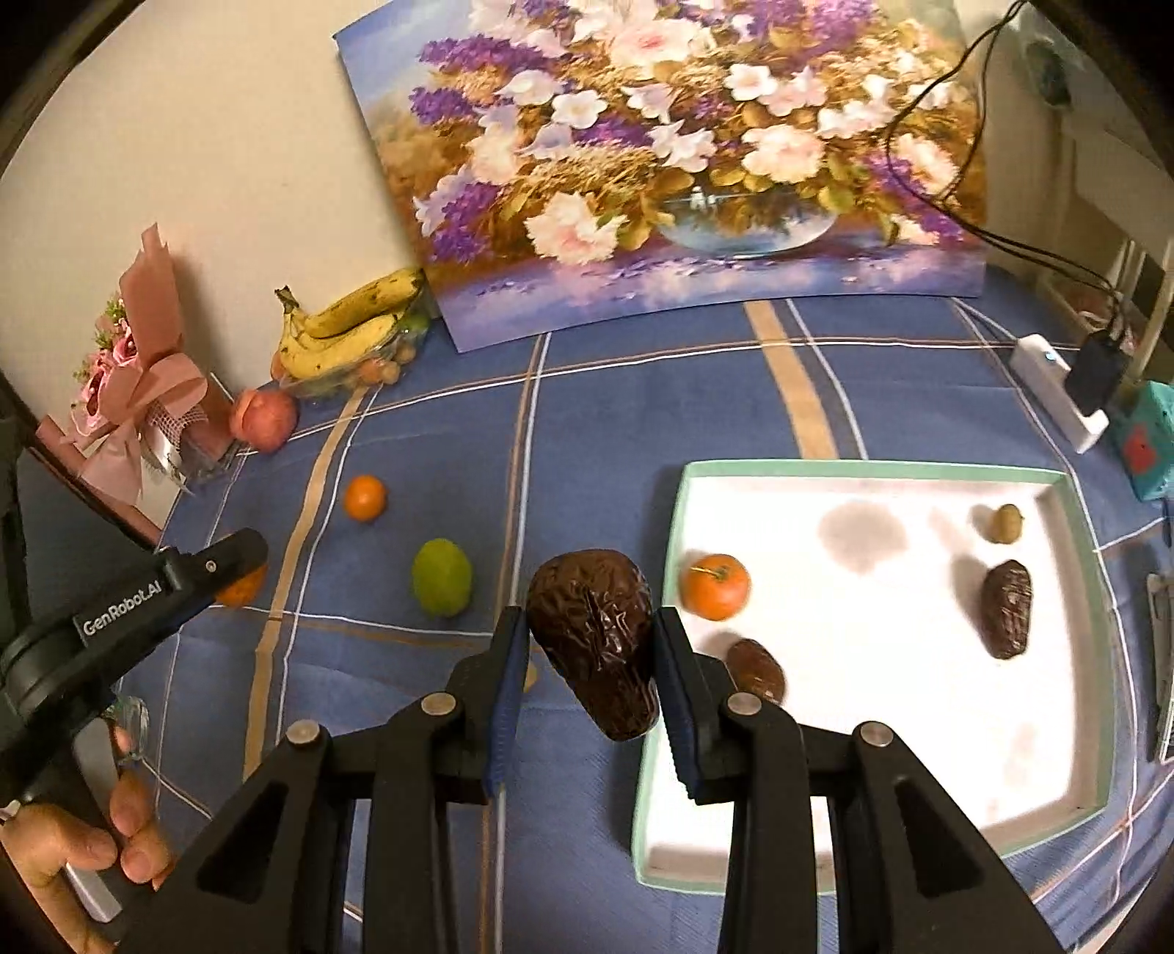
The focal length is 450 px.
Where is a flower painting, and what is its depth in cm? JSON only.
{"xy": [580, 160], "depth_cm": 29.8}
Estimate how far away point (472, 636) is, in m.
0.269
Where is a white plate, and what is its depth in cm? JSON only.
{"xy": [866, 561], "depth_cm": 22.6}
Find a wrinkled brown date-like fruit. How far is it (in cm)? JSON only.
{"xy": [588, 601], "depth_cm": 11.1}
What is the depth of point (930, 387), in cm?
27.3
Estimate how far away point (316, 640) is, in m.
0.295
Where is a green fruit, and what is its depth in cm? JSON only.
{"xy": [442, 571], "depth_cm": 26.5}
